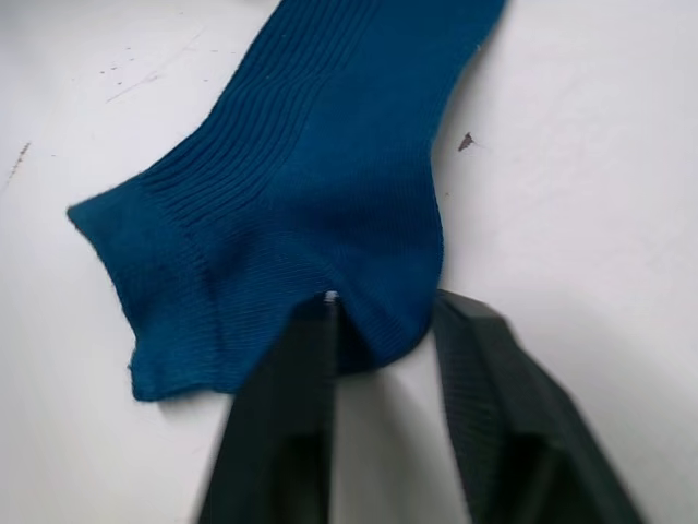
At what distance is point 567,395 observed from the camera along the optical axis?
6.8cm

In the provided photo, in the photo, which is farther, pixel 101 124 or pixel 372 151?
pixel 101 124

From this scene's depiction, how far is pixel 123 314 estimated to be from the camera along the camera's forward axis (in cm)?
11.0

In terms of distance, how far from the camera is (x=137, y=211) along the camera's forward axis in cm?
11.8

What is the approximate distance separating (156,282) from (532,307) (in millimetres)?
91

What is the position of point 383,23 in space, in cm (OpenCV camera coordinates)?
(1.1, -7.7, 13.7)

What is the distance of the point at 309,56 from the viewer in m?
0.137

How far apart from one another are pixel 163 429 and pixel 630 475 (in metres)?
0.098

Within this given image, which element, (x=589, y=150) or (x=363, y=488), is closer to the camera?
(x=363, y=488)

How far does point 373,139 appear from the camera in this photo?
0.114 meters

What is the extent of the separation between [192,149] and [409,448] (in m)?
0.101

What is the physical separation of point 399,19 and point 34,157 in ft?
0.432

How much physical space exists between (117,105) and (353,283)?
11.3cm

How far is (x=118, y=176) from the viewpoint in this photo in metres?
0.131

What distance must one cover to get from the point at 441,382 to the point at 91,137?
5.42 inches

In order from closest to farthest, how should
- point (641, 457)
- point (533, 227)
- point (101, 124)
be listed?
point (641, 457), point (533, 227), point (101, 124)

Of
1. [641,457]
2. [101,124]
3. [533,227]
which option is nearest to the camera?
[641,457]

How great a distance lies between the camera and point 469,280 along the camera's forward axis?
100 mm

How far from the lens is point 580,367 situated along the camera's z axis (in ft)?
0.295

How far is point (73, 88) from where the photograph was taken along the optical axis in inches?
6.25

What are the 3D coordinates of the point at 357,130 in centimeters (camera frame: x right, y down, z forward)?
(0.3, -3.6, 11.8)

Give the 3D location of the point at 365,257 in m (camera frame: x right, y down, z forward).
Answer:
(0.004, -0.001, 0.104)
